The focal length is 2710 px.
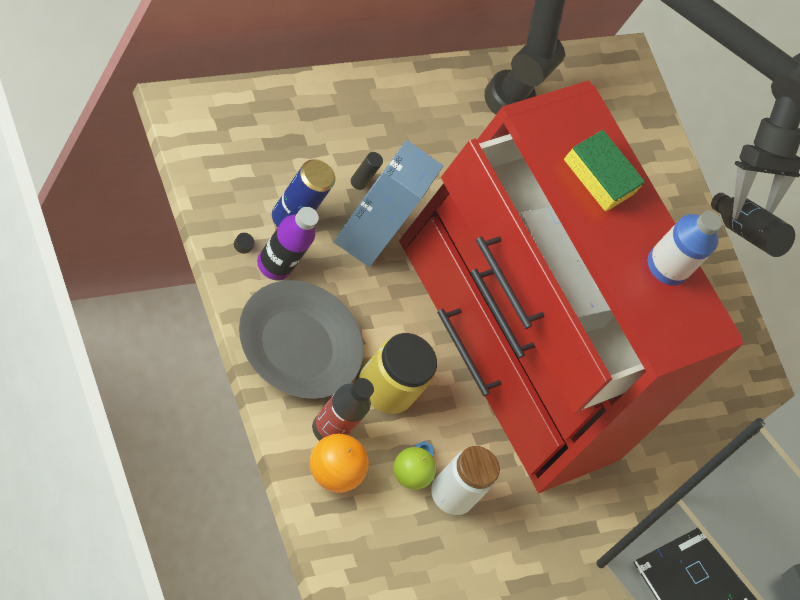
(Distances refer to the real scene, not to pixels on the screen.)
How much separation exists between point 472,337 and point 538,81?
1.461ft

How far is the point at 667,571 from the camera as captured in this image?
12.816ft

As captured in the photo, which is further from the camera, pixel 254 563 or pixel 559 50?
pixel 254 563

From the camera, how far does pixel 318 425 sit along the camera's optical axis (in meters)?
3.800

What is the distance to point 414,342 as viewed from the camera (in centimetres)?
383.1

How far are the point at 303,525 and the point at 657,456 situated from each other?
592 millimetres

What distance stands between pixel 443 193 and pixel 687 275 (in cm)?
41.8

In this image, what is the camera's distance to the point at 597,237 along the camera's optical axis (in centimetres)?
367.0

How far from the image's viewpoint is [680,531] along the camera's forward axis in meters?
3.960

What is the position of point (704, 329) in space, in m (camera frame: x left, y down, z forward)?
(-0.412, 0.040, 3.665)

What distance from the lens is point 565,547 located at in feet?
12.749

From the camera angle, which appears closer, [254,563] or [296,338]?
[296,338]

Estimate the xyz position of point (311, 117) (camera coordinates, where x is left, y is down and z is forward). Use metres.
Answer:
(0.133, -0.275, 4.073)

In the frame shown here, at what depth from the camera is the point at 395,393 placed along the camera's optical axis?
382.1 cm

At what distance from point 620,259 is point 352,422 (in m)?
0.437

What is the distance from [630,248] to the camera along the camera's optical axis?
368.2cm

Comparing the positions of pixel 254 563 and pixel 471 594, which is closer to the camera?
pixel 471 594
